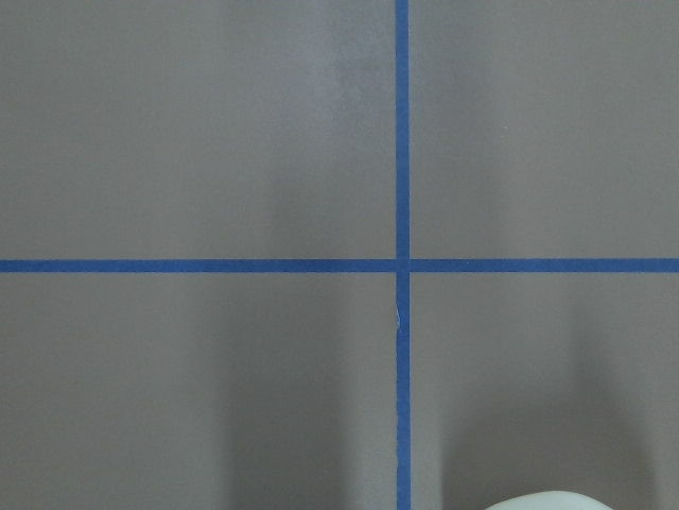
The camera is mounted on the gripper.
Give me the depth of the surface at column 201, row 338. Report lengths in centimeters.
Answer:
37.1 cm.
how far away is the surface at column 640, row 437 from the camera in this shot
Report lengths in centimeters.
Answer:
34.1 cm.
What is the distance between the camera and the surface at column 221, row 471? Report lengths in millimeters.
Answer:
360 mm.
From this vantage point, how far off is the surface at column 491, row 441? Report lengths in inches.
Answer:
13.7 in.
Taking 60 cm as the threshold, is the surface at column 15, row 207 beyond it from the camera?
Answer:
No.
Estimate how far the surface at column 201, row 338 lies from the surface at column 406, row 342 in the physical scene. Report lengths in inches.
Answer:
6.1 in.
